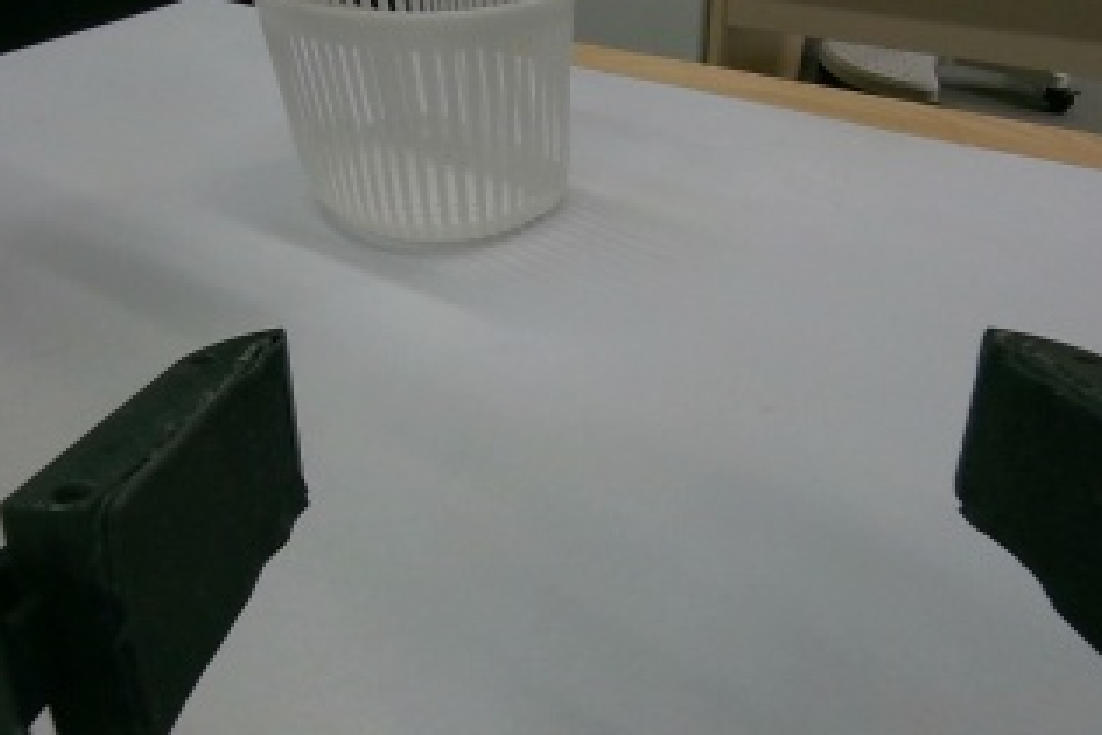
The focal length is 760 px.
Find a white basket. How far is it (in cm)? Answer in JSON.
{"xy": [418, 89], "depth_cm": 27.1}
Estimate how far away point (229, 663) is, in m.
0.18
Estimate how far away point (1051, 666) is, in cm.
17.0
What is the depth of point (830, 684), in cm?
16.9
